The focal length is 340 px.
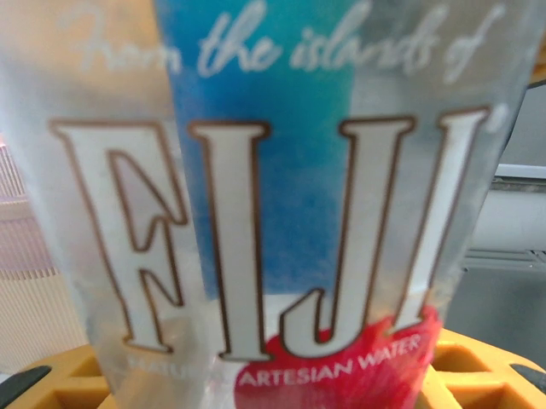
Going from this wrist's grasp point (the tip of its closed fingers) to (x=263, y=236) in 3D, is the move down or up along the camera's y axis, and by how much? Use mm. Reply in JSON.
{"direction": "up", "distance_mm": 30}

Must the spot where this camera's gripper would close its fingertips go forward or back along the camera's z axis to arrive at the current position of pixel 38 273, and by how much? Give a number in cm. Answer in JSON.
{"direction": "forward", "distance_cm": 28.4}

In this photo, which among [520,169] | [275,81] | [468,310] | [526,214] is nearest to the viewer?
[275,81]

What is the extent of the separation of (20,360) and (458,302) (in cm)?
74.5

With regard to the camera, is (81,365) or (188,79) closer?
(188,79)

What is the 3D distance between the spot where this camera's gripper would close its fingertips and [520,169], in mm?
899

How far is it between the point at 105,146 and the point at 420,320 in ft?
0.19

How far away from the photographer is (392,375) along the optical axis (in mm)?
56

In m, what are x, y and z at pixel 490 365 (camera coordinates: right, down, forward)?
(0.041, 0.030, 0.062)

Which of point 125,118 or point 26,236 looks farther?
point 26,236

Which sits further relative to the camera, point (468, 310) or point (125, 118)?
point (468, 310)

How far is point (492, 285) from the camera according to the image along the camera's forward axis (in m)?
0.71

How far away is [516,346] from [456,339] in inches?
26.06

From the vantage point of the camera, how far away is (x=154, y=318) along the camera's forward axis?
5.4cm

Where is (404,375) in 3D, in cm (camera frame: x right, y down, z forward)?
(2.3, 3.0, 5.7)

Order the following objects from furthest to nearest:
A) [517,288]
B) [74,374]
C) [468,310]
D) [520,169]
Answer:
1. [520,169]
2. [517,288]
3. [468,310]
4. [74,374]

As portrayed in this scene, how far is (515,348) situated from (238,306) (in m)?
0.70

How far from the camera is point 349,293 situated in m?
0.05

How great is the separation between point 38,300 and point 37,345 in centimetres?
8.5

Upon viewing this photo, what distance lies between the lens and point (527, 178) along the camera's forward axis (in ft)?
2.58

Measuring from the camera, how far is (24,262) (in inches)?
14.42

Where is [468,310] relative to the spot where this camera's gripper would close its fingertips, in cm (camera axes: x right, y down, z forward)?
(38.2, 16.9, 54.7)

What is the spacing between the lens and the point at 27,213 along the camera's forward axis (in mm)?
335

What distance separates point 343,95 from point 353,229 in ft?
0.06

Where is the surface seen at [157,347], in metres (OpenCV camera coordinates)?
(-0.019, 0.024, 0.055)

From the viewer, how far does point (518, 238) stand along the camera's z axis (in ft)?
2.78

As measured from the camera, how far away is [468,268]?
0.76 meters
